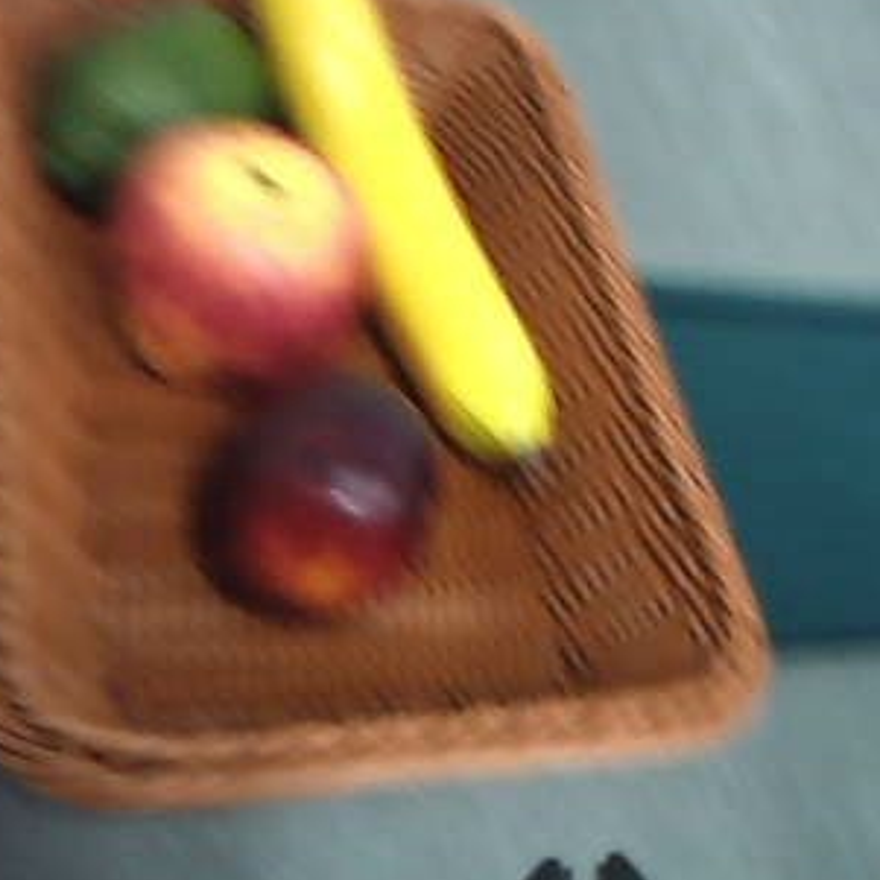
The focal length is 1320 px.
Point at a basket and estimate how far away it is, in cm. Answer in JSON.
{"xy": [24, 726], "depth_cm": 27.2}
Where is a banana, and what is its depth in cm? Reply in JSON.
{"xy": [393, 182], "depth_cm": 40.8}
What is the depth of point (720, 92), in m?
0.60
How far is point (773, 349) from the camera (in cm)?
51.8
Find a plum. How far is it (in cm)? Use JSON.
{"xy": [323, 498], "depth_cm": 32.5}
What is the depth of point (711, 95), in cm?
59.8
